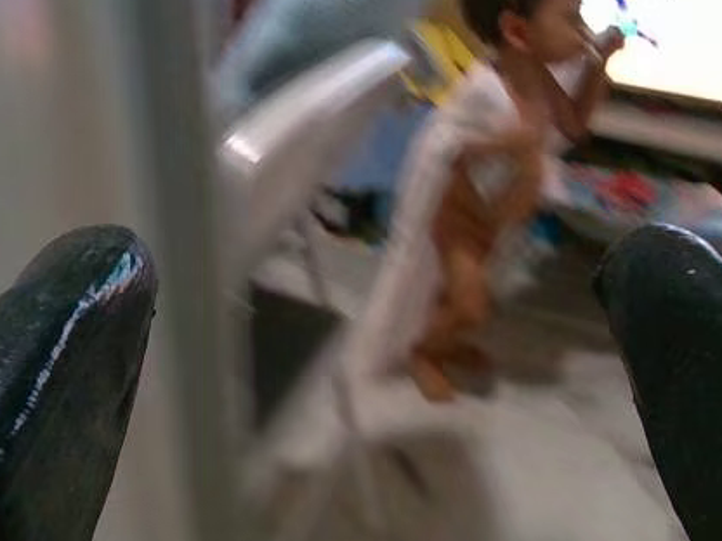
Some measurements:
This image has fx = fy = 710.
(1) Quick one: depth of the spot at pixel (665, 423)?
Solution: It's about 8.8 cm away.
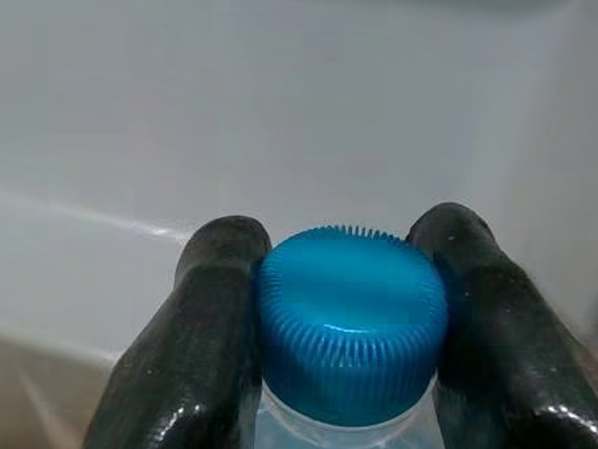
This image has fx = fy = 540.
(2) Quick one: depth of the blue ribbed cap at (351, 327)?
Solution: It's about 7.2 cm away.
